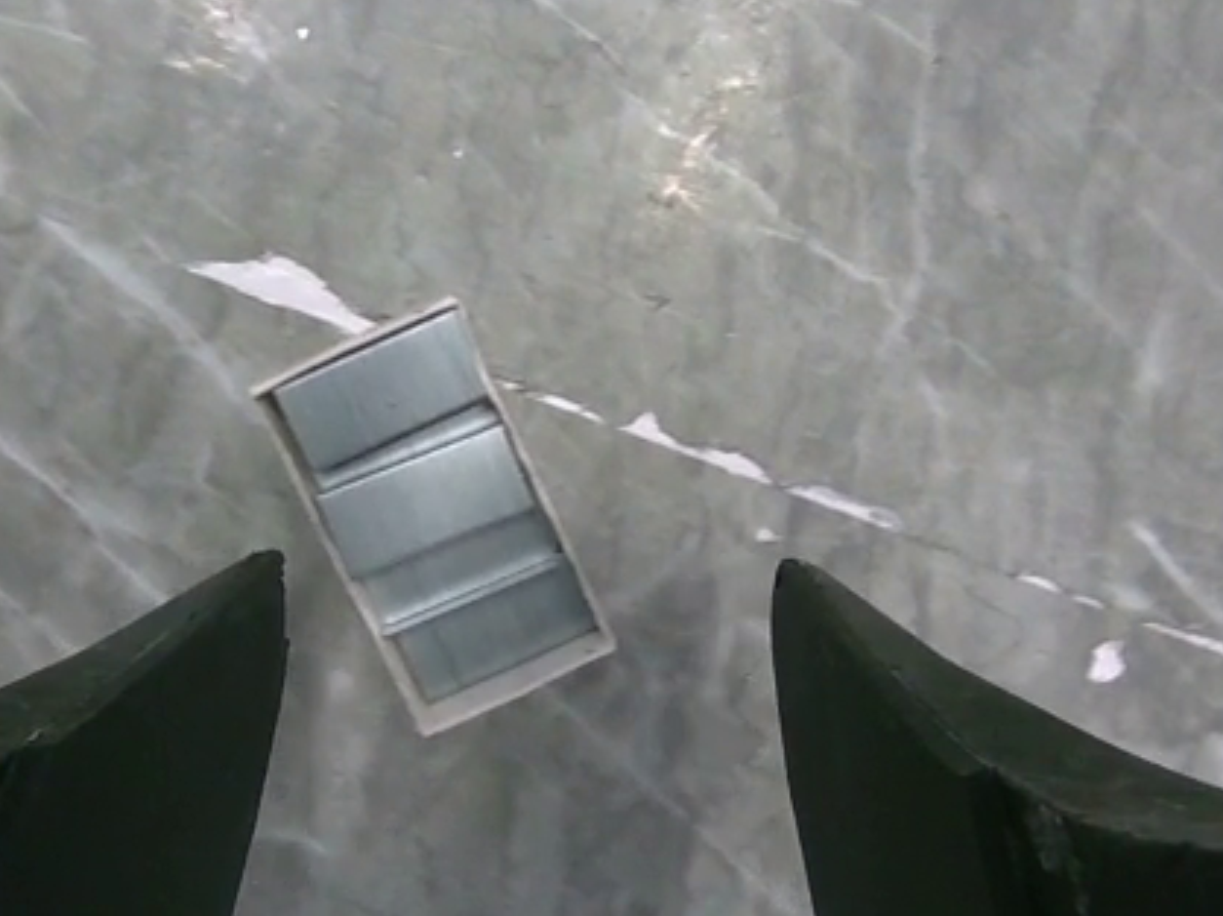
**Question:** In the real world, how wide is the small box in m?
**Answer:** roughly 0.032m

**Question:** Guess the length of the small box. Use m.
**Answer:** roughly 0.058m

